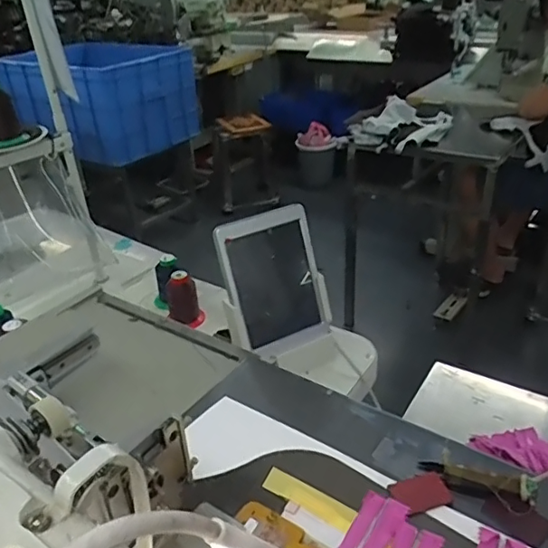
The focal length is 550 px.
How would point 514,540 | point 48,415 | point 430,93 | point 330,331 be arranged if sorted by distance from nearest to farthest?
point 48,415
point 514,540
point 330,331
point 430,93

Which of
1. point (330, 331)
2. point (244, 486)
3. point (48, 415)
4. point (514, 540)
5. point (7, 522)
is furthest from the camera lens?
point (330, 331)

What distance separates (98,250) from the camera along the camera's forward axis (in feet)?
3.658

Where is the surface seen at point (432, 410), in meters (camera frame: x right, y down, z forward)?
(0.281, 0.241, 0.972)

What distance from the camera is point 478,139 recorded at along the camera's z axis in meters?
2.039

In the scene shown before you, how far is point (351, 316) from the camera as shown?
7.163 ft

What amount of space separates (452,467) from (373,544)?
11.3 centimetres

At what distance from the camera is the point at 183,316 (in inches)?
39.13

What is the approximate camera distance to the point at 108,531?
0.196 metres

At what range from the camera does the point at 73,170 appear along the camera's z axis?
3.400ft

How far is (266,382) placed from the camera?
646 mm

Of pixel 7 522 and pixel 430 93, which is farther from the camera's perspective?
pixel 430 93

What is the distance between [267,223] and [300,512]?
42.1cm

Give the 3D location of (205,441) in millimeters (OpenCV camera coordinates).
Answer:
(-74, 182, 594)

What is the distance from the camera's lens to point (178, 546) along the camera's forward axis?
459 mm

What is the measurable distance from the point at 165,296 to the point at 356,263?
4.613ft

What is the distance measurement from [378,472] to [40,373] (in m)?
0.371

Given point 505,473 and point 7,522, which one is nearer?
point 7,522

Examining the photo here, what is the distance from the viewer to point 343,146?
204.0 cm

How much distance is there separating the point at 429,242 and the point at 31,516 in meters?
2.435

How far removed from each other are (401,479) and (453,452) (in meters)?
0.059

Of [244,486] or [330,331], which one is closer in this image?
[244,486]

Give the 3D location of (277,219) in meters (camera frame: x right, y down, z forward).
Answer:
(0.005, -0.080, 0.805)
